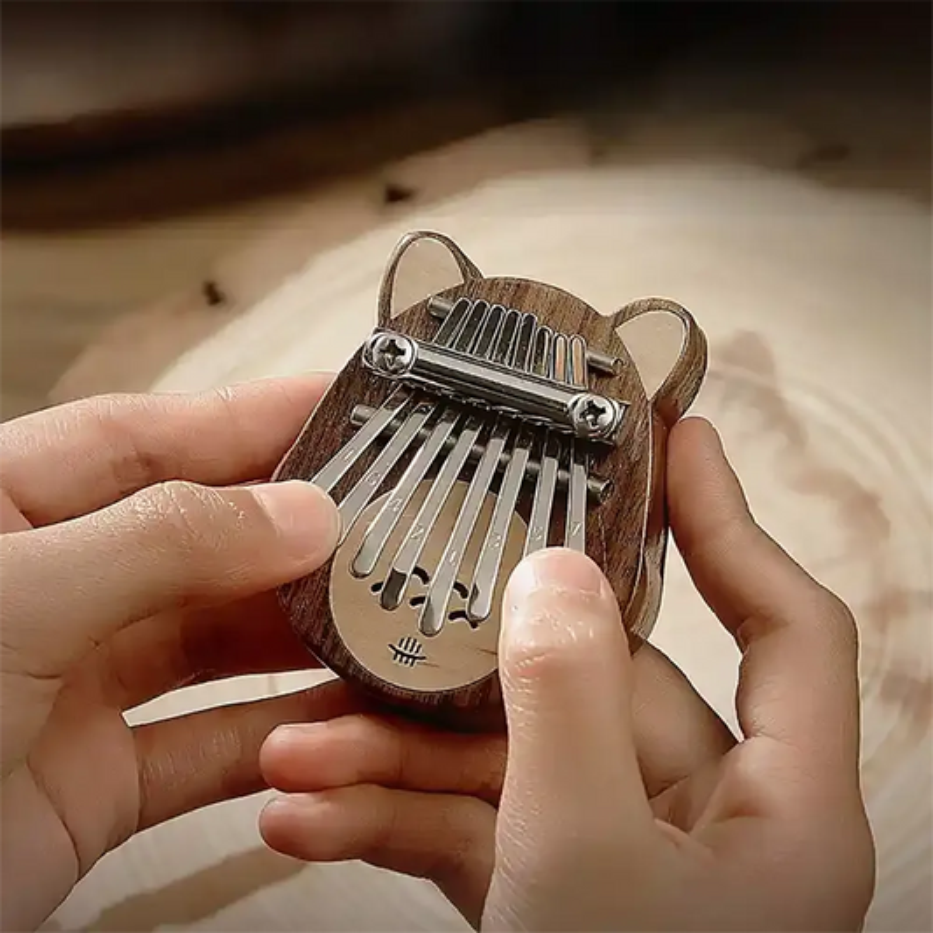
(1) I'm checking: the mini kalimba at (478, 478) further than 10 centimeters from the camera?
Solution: yes
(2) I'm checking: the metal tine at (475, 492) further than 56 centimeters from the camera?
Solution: no
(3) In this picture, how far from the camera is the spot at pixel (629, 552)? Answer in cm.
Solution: About 33.3 centimeters.
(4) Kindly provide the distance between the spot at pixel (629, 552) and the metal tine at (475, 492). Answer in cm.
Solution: Around 2.8 centimeters, point to point.
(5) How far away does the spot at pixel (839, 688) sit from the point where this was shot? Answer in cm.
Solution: Looks like 33.3 centimeters.
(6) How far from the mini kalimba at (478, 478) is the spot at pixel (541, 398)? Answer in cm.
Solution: Roughly 1.8 centimeters.
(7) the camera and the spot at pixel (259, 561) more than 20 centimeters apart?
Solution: yes
